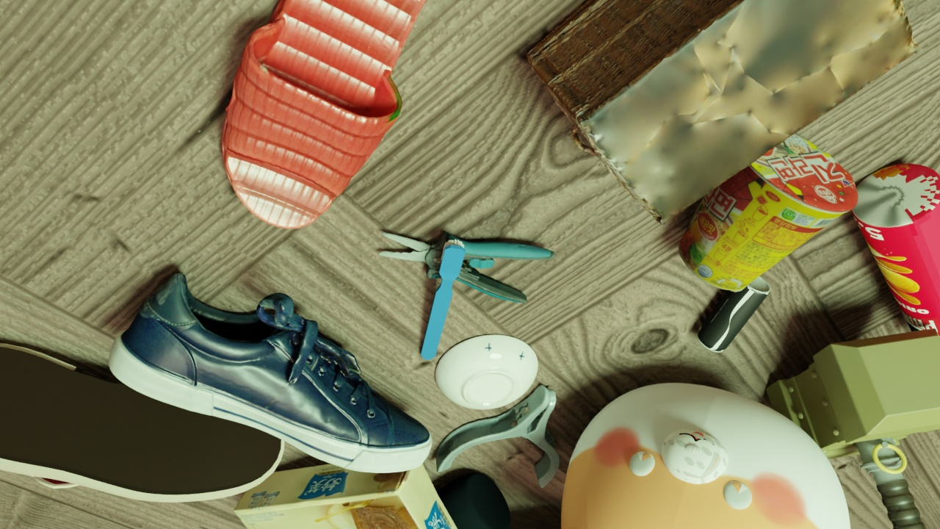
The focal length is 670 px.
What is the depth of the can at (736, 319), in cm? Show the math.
Edge pixels: (761, 277), (706, 348)
True span across the line of sight ≈ 8.6 cm
Span in pixels = √((761 - 706)² + (348 - 277)²) = 90 px
Distance = focal length · true span / span in pixels = 670 · 8.6 / 90 = 64.0 cm
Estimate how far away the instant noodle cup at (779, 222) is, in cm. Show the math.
Edge pixels: (688, 267), (836, 161)
True span across the line of sight ≈ 14.4 cm
Span in pixels = √((836 - 688)² + (267 - 161)²) = 182 px
Distance = focal length · true span / span in pixels = 670 · 14.4 / 182 = 53.0 cm
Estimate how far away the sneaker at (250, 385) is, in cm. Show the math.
Edge pixels: (121, 332), (431, 446)
True span across the line of sight ≈ 28.7 cm
Span in pixels = √((431 - 121)² + (446 - 332)²) = 330 px
Distance = focal length · true span / span in pixels = 670 · 28.7 / 330 = 58.3 cm
